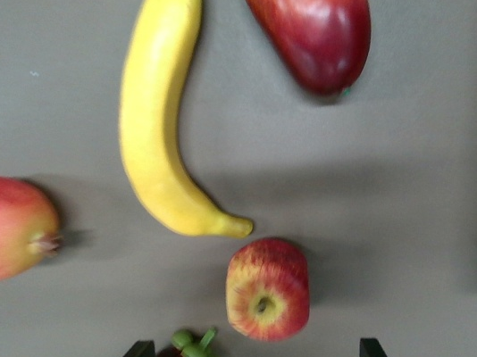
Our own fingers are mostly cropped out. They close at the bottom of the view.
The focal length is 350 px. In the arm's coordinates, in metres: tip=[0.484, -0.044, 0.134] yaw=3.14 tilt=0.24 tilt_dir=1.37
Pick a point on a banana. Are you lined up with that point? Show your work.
Banana: pixel (168, 22)
Where the gripper would land: (272, 262)
Error right in the image ≈ -0.062 m
Error up in the image ≈ 0.159 m
Image right, in the arm's axes = (cos(yaw), sin(yaw)) = (cos(3.14), sin(3.14)) = (-1.000, 0.002)
Image up, in the arm's axes = (-sin(yaw), cos(yaw)) = (-0.002, -1.000)
Move = error right × image right + error up × image up = -0.062 × (-1.000, 0.002) + 0.159 × (-0.002, -1.000) = (0.062, -0.159) m
New position = tip + move = (0.484, -0.044) + (0.062, -0.159) = (0.546, -0.203) m
Length of the move = √(0.062² + (-0.159)²) = 0.171 m
Lined up (within 0.02 m)? 0.171 ≥ 0.02, so no
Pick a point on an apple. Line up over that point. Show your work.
Apple: pixel (267, 302)
Where the gripper would land: (272, 262)
Error right in the image ≈ -0.004 m
Error up in the image ≈ -0.027 m
Image right, in the arm's axes = (cos(yaw), sin(yaw)) = (cos(3.14), sin(3.14)) = (-1.000, 0.002)
Image up, in the arm's axes = (-sin(yaw), cos(yaw)) = (-0.002, -1.000)
Move = error right × image right + error up × image up = -0.004 × (-1.000, 0.002) + (-0.027) × (-0.002, -1.000) = (0.004, 0.027) m
New position = tip + move = (0.484, -0.044) + (0.004, 0.027) = (0.488, -0.017) m
Length of the move = √(0.004² + 0.027²) = 0.027 m
Already lined up (within 0.02 m)? 0.027 ≥ 0.02, so no
